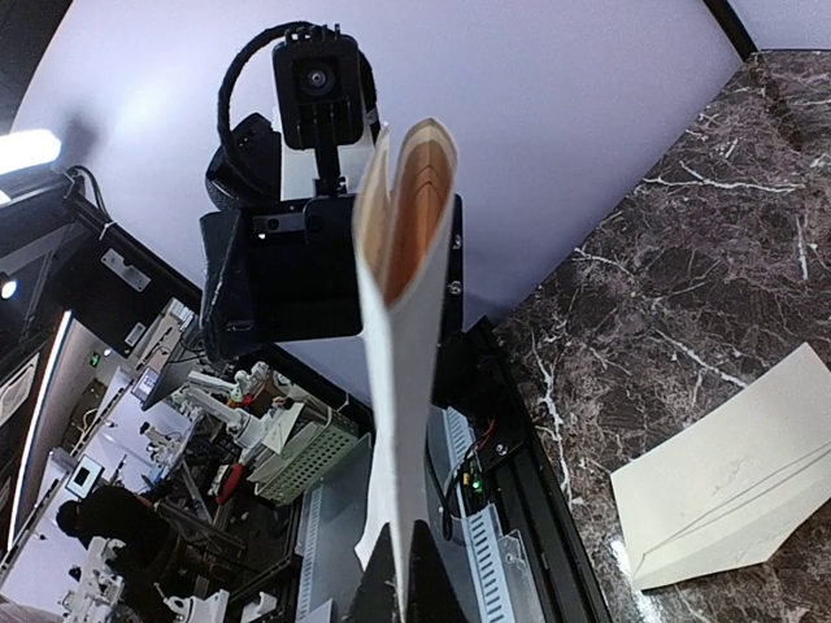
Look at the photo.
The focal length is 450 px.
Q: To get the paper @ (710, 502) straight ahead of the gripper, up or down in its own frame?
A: down
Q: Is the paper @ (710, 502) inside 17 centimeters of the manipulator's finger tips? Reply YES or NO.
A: NO
